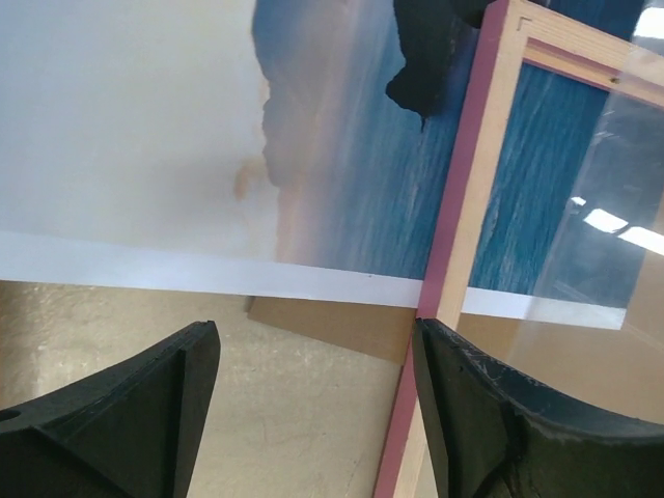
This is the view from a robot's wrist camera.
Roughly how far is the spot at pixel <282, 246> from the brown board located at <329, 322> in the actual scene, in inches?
2.1 inches

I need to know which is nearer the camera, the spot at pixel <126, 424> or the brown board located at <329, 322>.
The spot at pixel <126, 424>

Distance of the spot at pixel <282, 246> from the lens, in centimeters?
22.5 centimeters

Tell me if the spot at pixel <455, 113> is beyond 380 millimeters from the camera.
No

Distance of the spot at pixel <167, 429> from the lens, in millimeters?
105 millimeters

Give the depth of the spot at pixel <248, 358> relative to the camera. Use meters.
0.238 meters

